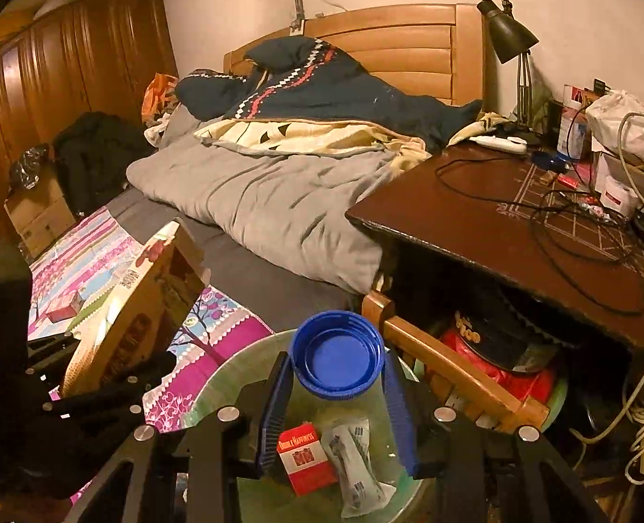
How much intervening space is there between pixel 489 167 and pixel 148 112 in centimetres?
205.4

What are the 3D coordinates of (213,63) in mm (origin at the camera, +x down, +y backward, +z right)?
(-1379, -1557, -756)

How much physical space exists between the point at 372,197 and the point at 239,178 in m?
0.354

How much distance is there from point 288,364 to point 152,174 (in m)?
1.146

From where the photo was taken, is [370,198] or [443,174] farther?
[443,174]

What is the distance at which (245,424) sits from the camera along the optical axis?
7.1 centimetres

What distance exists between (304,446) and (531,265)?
358mm

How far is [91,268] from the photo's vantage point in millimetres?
680

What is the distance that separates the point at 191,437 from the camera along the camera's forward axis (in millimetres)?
63

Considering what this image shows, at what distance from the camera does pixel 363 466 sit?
0.931 ft

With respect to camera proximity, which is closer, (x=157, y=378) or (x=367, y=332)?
(x=367, y=332)

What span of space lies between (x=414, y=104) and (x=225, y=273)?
24.90 inches

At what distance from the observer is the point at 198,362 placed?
0.357 m

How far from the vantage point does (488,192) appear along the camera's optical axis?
0.418 meters

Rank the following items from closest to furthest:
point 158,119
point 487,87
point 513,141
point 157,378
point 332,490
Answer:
point 157,378 < point 332,490 < point 513,141 < point 487,87 < point 158,119

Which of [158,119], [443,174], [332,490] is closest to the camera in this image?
[332,490]

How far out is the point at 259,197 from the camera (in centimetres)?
54.9

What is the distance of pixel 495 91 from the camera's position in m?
0.736

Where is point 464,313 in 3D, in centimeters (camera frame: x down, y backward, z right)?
(9.0, -46.4, 25.3)

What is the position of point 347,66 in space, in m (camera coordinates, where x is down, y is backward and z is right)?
(-0.717, -0.882, 0.081)

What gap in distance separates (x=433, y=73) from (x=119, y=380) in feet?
3.604

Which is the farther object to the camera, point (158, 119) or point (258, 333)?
point (158, 119)

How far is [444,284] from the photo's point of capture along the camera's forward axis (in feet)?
1.671
